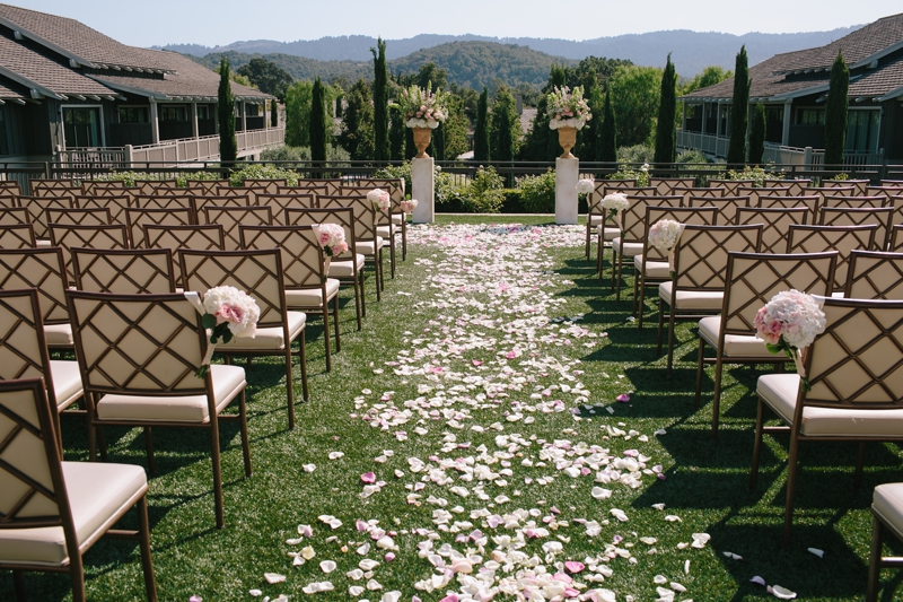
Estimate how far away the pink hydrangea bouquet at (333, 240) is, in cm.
572.7
